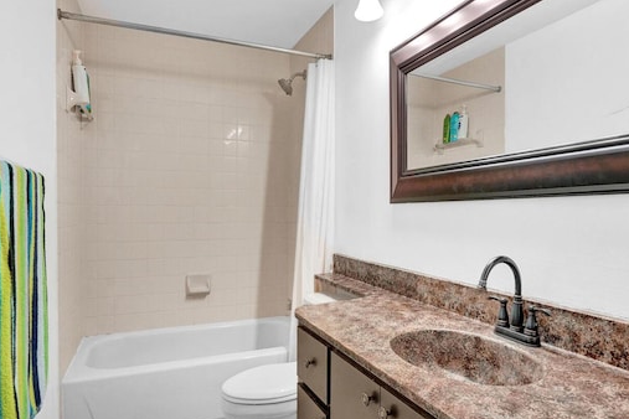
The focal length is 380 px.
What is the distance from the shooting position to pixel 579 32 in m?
0.99

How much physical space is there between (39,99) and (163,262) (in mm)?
1461

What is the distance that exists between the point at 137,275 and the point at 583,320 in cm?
260

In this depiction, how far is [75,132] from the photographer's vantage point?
7.46 feet

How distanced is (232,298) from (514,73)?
7.92ft

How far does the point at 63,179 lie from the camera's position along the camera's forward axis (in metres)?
1.97

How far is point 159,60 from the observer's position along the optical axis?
9.02ft

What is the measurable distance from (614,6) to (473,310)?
0.90 m

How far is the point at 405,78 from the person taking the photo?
65.4 inches

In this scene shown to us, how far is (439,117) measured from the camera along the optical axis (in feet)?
4.81

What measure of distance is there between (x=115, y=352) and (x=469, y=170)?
8.10 feet

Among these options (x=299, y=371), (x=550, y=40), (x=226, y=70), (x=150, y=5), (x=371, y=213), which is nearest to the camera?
(x=550, y=40)

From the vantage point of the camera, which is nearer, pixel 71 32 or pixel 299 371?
pixel 299 371

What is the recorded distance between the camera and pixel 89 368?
2032mm

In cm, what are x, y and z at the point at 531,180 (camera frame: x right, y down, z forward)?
(62, -8, 109)

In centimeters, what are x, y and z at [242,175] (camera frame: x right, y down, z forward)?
(-56, -26, 297)

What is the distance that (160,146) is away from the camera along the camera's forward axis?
2740 mm

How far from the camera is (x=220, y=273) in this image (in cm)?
289

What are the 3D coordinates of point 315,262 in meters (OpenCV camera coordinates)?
(0.01, 0.31, 2.17)

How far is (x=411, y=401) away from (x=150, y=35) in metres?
2.86

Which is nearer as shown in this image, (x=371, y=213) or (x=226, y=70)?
(x=371, y=213)

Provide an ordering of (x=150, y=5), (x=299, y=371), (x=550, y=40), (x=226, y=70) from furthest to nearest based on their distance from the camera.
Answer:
1. (x=226, y=70)
2. (x=150, y=5)
3. (x=299, y=371)
4. (x=550, y=40)

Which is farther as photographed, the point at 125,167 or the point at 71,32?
the point at 125,167
